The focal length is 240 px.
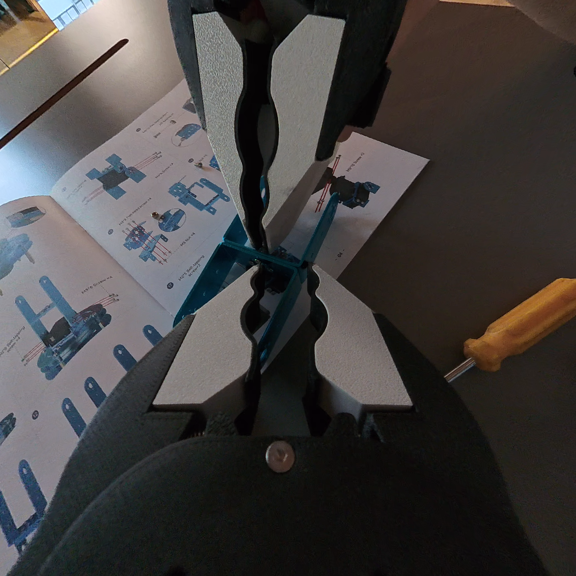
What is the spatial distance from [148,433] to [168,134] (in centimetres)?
28.5

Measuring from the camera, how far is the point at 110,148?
254 mm

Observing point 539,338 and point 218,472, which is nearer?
point 218,472

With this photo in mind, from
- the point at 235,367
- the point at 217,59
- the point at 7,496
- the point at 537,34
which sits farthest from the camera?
the point at 537,34

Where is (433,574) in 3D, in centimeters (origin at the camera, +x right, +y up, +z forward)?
(2.2, -4.4, 3.7)

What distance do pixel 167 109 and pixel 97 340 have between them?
252mm

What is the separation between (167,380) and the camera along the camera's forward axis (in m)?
0.070

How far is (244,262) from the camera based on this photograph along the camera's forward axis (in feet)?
0.549

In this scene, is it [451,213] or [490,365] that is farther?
[451,213]

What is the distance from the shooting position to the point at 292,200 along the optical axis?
0.119 metres

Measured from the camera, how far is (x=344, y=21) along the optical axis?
7.6 cm

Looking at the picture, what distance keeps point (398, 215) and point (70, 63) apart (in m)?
0.504

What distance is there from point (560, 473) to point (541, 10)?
10.65 inches

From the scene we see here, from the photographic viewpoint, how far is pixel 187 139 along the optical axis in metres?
0.240

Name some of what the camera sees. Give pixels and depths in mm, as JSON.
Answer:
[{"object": "open instruction booklet", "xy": [93, 249], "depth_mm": 203}, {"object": "yellow-handled screwdriver", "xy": [514, 330], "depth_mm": 120}, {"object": "dark table", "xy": [467, 156], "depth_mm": 180}]

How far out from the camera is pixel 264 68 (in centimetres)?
10.4

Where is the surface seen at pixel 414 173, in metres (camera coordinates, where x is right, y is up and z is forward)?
(0.095, 0.086, 0.182)

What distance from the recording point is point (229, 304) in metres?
0.100
